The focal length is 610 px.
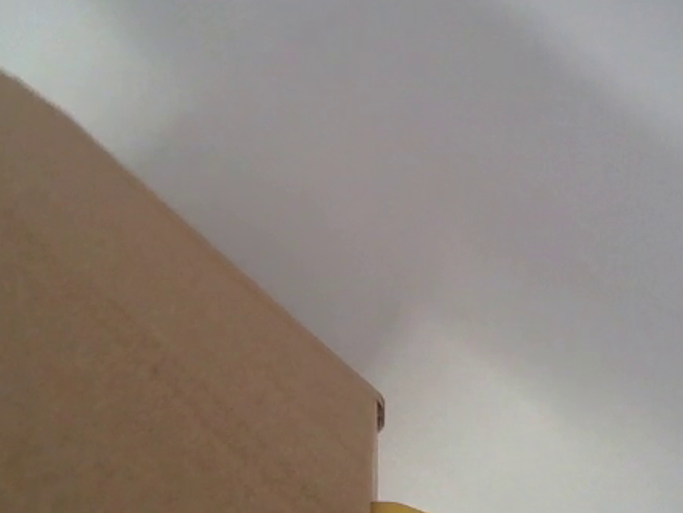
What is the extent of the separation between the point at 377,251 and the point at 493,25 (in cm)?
11.6

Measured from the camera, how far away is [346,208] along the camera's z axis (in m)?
0.26

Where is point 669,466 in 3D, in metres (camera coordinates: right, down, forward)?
(0.133, 0.085, 0.237)

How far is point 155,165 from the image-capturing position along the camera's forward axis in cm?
26.1

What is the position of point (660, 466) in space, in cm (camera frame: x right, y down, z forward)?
(12.9, 8.5, 23.7)

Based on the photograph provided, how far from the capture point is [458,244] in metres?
0.26

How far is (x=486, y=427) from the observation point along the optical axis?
0.24 metres

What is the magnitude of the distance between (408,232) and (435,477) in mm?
100

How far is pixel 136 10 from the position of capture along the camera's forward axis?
0.28 metres

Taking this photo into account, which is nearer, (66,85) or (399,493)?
(399,493)

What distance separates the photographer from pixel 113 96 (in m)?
0.27

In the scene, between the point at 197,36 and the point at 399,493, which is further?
the point at 197,36

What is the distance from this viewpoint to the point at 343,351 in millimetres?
245

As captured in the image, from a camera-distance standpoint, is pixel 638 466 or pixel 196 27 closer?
pixel 638 466

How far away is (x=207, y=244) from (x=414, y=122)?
103 millimetres

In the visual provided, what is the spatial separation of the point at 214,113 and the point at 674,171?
20.1cm

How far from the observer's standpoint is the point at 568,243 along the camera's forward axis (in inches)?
10.12
